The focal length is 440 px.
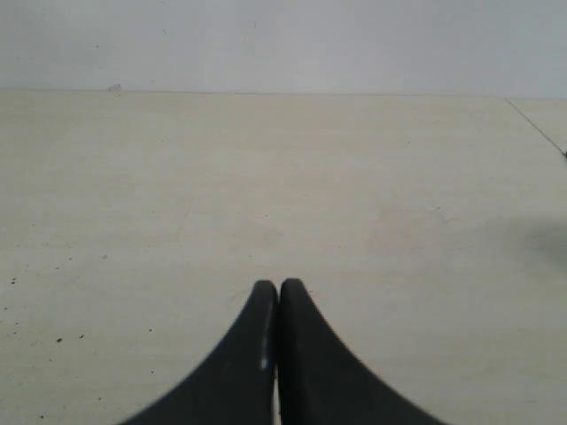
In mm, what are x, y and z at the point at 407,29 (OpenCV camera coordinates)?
(175, -229, 612)

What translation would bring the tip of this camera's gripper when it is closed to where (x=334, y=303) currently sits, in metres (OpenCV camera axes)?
(0.041, 0.054, 0.222)

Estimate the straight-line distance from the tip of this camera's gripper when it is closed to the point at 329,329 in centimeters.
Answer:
3.2

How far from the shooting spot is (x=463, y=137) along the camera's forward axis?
1.893 ft

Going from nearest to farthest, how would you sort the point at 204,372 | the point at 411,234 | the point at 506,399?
the point at 204,372
the point at 506,399
the point at 411,234

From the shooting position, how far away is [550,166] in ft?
1.713

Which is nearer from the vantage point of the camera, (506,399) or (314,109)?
(506,399)

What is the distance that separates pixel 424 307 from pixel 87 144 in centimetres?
42.6

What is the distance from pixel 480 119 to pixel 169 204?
45.1cm

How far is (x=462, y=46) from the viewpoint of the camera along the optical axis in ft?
2.049

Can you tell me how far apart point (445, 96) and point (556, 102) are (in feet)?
0.560

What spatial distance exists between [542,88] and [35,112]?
2.408 ft

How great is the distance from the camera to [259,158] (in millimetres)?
520

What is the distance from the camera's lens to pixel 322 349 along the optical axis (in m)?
0.082

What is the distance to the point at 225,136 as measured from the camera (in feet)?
1.841

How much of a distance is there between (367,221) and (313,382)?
364 mm

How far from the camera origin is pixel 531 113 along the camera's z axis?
642 mm

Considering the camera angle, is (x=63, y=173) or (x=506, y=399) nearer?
(x=506, y=399)

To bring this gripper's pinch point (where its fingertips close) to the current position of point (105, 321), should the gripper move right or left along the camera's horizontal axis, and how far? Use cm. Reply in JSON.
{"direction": "left", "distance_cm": 12.9}

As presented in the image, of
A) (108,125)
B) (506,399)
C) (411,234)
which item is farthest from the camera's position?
(108,125)

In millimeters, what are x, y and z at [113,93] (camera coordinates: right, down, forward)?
(-253, -152, 661)

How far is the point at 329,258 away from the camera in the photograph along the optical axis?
0.384 metres

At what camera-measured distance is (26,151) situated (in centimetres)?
51.7

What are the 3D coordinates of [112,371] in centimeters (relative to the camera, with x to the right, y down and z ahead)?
(-11.2, 11.7, 29.1)

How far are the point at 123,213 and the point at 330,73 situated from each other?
37.7cm

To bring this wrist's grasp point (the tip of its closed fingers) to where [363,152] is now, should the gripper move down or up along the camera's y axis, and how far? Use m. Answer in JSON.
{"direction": "up", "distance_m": 0.083}

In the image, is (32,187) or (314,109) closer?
(32,187)
